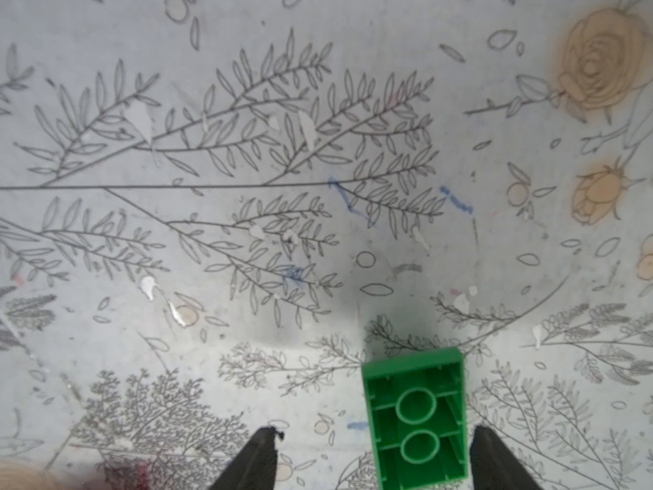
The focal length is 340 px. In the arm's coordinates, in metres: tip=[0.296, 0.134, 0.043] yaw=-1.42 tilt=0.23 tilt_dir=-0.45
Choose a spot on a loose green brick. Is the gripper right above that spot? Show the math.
Loose green brick: at (415, 422)
Spot straight below the gripper: (371, 416)
Error right in the image ≈ 0.014 m
Error up in the image ≈ -0.002 m
Image right, in the arm's axes = (cos(yaw), sin(yaw)) = (cos(-1.42), sin(-1.42)) = (0.150, -0.989)
Image up, in the arm's axes = (-sin(yaw), cos(yaw)) = (0.989, 0.150)
Move = error right × image right + error up × image up = 0.014 × (0.150, -0.989) + (-0.002) × (0.989, 0.150) = (0.000, -0.014) m
Goal = tip + move = (0.296, 0.134) + (0.000, -0.014) = (0.296, 0.120) m
Length of the move = √(0.000² + (-0.014)²) = 0.014 m
Lined up (within 0.02 m)? 0.014 < 0.02, so yes
